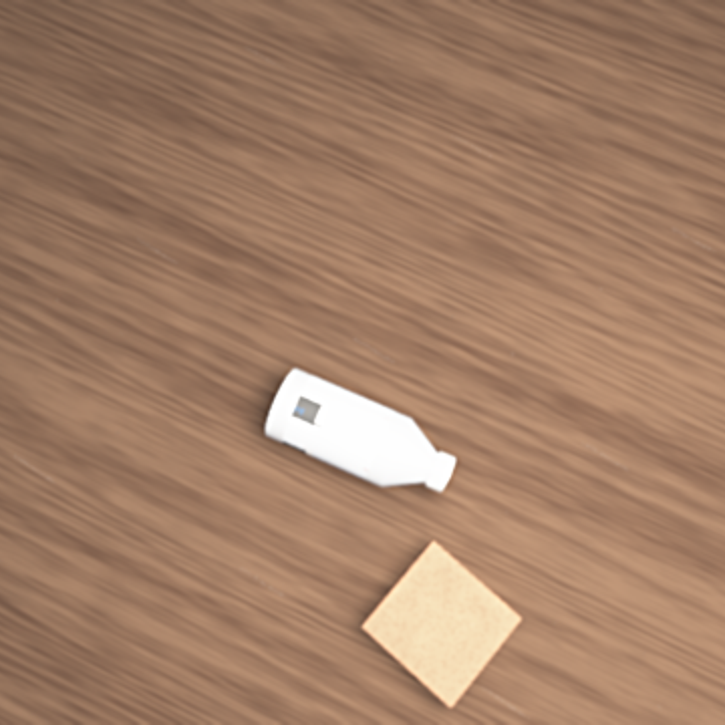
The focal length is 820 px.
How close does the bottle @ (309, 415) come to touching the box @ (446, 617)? approximately 38 mm
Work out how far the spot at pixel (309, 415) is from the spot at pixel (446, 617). approximately 186 mm
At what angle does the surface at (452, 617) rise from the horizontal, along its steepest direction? approximately 0 degrees
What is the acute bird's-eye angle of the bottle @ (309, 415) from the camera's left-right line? approximately 24 degrees
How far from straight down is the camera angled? approximately 13 degrees
